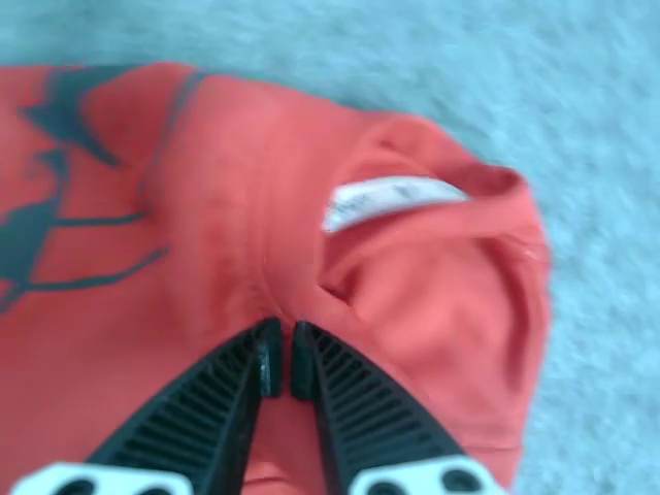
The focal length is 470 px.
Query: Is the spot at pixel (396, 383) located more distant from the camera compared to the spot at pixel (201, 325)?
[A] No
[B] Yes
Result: A
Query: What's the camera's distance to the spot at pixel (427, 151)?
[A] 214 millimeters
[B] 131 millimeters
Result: B
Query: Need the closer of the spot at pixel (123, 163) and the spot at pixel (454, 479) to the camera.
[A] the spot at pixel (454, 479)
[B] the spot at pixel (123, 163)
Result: A
